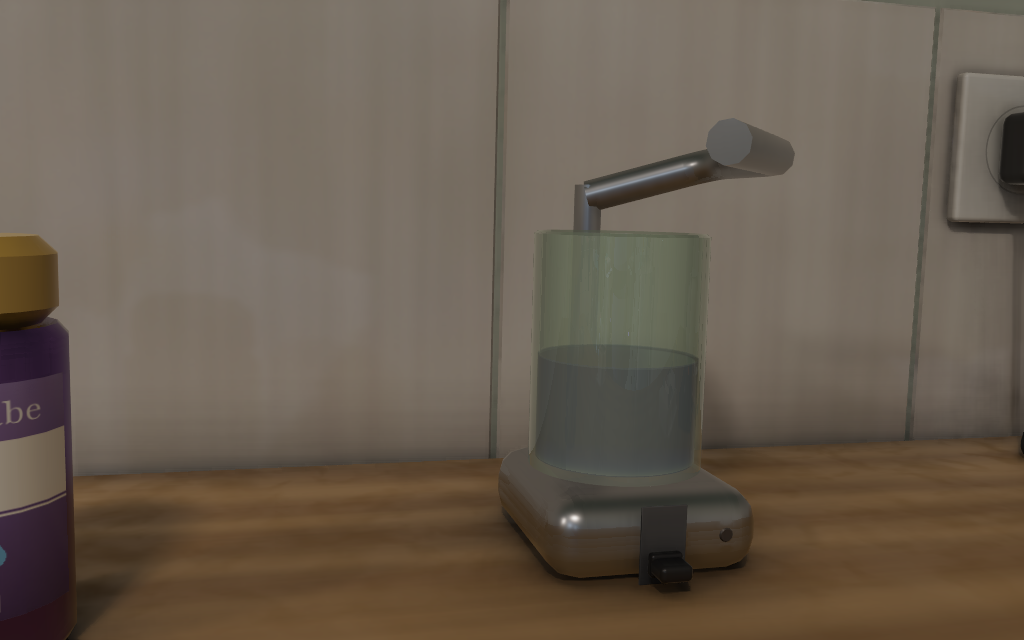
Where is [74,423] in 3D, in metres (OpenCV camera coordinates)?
(-0.206, 0.049, 0.445)

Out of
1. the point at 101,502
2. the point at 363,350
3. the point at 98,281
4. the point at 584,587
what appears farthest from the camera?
the point at 363,350

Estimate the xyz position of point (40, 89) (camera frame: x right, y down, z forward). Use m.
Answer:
(-0.212, -0.104, 0.425)

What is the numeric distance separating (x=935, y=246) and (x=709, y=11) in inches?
7.60

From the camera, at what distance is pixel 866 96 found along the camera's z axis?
1.733 feet

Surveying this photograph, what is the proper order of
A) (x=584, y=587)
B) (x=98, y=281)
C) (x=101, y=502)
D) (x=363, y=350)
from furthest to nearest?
(x=363, y=350)
(x=98, y=281)
(x=101, y=502)
(x=584, y=587)

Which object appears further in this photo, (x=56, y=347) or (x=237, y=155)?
(x=237, y=155)

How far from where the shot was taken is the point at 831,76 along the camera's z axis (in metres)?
0.52

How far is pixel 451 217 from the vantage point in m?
0.48

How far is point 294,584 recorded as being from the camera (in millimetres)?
322

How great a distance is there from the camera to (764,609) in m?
0.31

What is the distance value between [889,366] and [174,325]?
0.40 meters

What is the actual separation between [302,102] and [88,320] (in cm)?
14.3

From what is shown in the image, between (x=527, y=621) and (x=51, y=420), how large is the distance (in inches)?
6.00

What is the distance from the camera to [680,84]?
19.68 inches

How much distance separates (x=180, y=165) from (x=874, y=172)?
372mm

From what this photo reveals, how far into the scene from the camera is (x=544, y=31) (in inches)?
18.83

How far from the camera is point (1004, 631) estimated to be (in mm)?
298

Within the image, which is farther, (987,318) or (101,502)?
(987,318)

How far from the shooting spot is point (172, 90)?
1.439 ft

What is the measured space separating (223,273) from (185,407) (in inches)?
2.65

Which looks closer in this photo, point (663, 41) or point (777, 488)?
point (777, 488)

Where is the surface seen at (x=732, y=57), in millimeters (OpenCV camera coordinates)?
(118, -140, 505)
